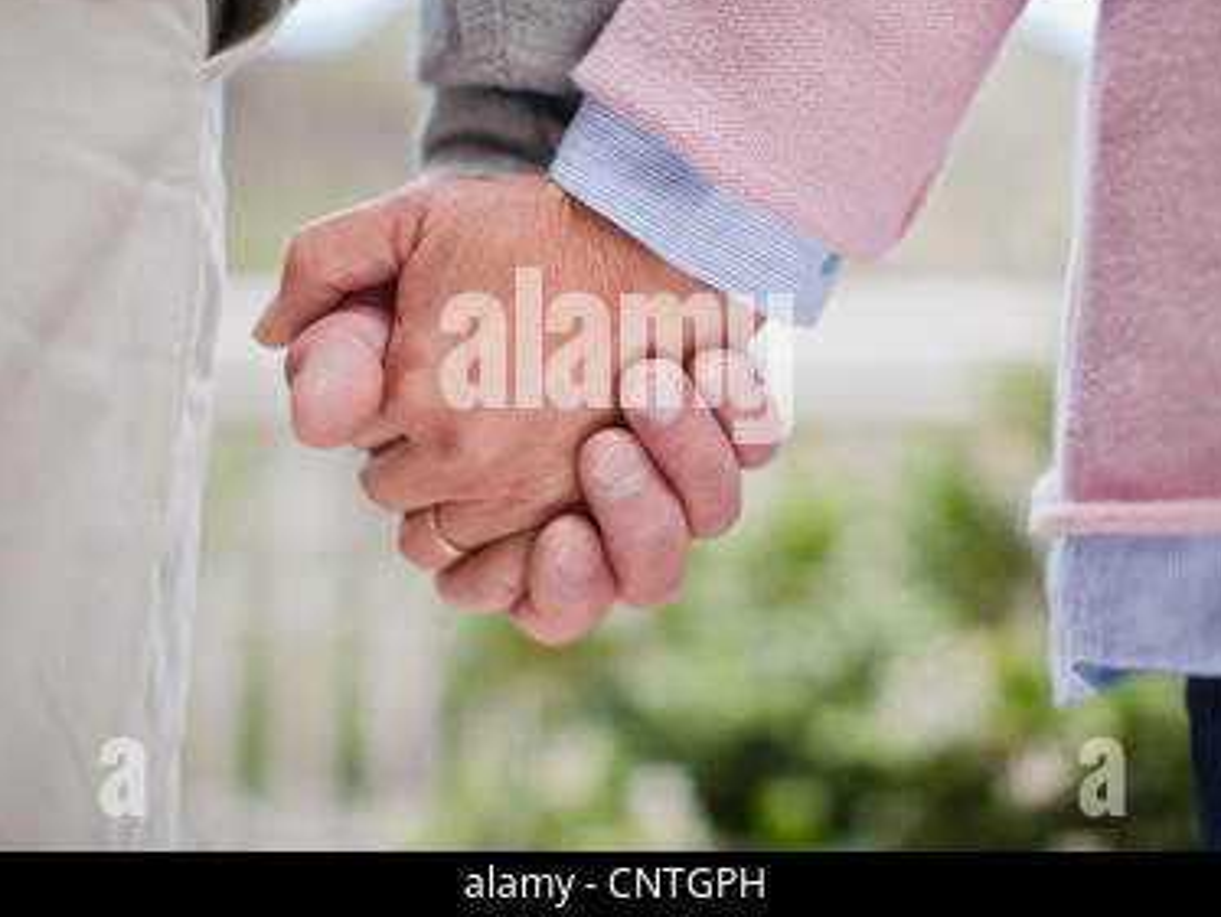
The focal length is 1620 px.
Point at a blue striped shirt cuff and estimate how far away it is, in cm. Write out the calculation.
Location: (693, 217)
Edges: (566, 135), (824, 305)
Size in pixels = √((824 - 566)² + (305 - 135)²) = 309 px
True size ≈ 10.0 cm
Distance = focal length · true size / size in pixels = 1620 · 10.0 / 309 = 52.4 cm
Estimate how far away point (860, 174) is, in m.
0.499
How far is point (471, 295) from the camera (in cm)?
54.2
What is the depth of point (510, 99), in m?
0.580
